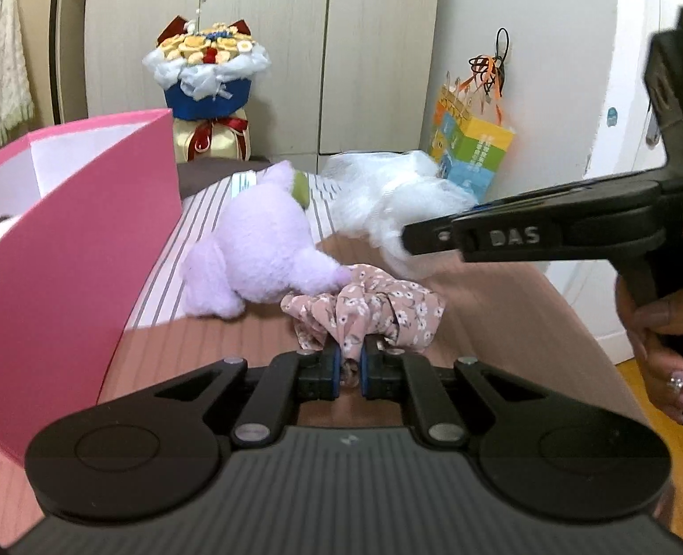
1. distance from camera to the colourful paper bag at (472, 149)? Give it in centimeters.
Close to 61.2 cm.
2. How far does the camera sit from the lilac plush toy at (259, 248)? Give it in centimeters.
I'd estimate 17.5 cm.
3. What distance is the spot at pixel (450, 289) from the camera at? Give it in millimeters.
The spot at pixel (450, 289) sits about 259 mm away.
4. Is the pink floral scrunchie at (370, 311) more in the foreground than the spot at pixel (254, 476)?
Nope
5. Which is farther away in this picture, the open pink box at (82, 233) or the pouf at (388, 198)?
The pouf is deeper.
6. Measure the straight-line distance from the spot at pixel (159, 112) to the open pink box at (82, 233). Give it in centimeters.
About 16.9 cm apart.
